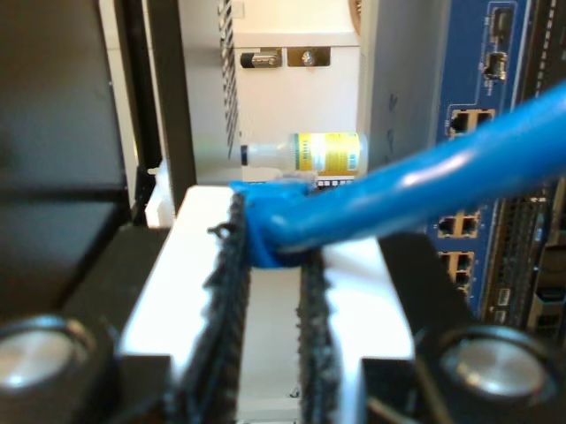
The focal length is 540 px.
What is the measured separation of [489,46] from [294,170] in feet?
2.09

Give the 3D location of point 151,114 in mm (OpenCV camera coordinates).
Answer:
(-258, -180, 1013)

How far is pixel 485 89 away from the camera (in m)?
0.31

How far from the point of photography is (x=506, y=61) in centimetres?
30.7

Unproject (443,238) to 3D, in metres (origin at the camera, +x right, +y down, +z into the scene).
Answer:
(0.109, 0.020, 0.383)

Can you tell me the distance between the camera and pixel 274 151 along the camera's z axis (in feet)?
3.06

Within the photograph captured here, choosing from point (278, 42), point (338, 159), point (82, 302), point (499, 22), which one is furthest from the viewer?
point (278, 42)

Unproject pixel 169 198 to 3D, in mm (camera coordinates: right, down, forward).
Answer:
(-86, -9, 387)

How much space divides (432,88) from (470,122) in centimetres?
3.2

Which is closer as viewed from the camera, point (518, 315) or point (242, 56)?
point (518, 315)

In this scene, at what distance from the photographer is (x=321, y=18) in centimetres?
339.1

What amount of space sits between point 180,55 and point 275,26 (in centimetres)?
328.8

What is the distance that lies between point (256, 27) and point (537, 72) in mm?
3319

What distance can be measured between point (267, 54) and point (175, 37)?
11.262 ft

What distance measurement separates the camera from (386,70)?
495 mm

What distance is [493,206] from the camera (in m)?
0.37

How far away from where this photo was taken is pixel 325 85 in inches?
150.44

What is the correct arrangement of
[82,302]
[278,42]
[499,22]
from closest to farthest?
[82,302], [499,22], [278,42]

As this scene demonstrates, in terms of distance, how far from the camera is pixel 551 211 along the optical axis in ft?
1.19

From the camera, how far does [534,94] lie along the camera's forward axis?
30.6 centimetres

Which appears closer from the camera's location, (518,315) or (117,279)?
(117,279)

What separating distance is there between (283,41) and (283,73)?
291mm

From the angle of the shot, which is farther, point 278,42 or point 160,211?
point 278,42
